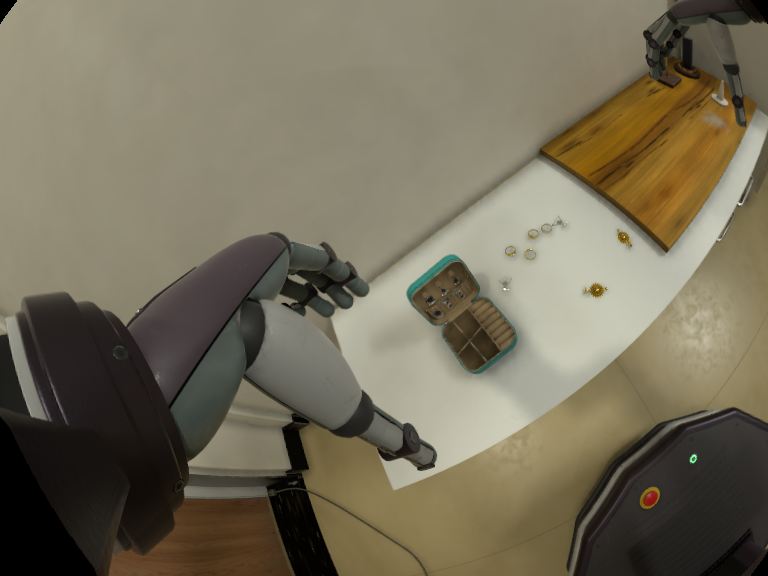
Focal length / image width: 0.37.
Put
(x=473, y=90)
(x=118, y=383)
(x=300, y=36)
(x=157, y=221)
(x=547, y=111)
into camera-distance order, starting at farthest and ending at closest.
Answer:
(x=547, y=111) → (x=473, y=90) → (x=157, y=221) → (x=300, y=36) → (x=118, y=383)

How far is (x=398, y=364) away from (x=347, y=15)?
0.568m

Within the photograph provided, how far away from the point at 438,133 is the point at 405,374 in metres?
0.428

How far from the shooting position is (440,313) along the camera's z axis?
45.4cm

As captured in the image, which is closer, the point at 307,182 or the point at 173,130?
the point at 173,130

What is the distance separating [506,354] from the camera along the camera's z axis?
1.348ft

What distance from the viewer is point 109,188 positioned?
10.23 inches

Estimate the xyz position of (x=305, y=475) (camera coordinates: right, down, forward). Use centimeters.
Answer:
(-33.0, 78.8, 96.7)

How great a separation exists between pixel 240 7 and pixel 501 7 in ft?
1.281

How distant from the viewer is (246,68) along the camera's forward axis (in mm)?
251

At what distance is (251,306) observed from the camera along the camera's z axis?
80mm

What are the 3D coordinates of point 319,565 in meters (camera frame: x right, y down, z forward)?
(-0.265, 1.140, 0.728)

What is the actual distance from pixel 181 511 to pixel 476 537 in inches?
41.81

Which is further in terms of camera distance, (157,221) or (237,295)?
(157,221)

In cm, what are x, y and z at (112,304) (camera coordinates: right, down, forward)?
(-55.9, 3.4, 38.5)

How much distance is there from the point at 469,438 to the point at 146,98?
26.69 inches

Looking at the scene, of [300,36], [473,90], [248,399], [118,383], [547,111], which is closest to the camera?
[118,383]

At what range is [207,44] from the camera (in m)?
0.203

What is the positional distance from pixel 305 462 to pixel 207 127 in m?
1.177

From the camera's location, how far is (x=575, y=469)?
1.752 feet

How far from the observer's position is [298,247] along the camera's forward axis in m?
0.137

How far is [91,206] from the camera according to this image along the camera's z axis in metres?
0.257

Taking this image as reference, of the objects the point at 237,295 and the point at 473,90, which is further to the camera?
the point at 473,90
